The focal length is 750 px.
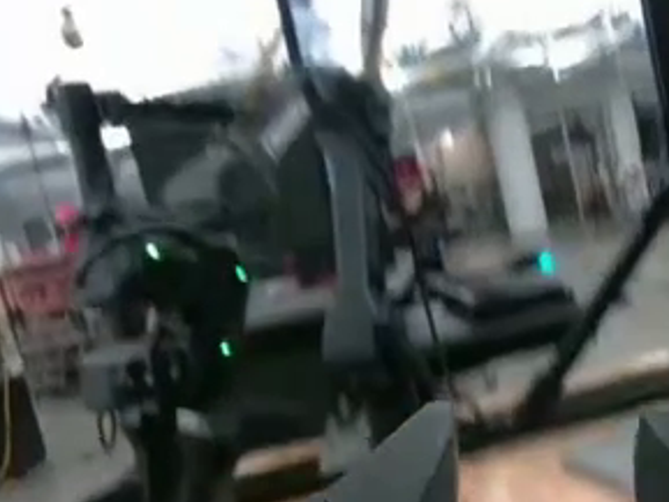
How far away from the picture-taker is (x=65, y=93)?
1116 millimetres

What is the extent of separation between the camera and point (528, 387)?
77.0 cm

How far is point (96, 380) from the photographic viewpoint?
54.1 cm

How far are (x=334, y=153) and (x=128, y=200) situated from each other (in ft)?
0.913

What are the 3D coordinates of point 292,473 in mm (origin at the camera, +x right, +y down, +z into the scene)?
(-41, 232, 787)

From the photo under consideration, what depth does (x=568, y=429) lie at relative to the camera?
735 mm

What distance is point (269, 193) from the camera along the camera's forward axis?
620 mm

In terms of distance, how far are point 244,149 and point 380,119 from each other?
0.224 m

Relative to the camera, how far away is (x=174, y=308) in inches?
22.01

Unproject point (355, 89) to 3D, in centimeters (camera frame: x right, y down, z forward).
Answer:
(2.5, -16.3, 78.3)

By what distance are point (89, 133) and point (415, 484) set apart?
1.111 m

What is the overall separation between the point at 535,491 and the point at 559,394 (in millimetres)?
190

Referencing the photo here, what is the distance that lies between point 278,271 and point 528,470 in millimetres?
817

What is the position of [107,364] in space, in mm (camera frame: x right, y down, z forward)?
(-145, 76, 524)

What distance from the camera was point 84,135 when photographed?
111.8 cm

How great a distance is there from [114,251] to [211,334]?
3.60 inches

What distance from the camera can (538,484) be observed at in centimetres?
63.1

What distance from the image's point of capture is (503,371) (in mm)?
1013
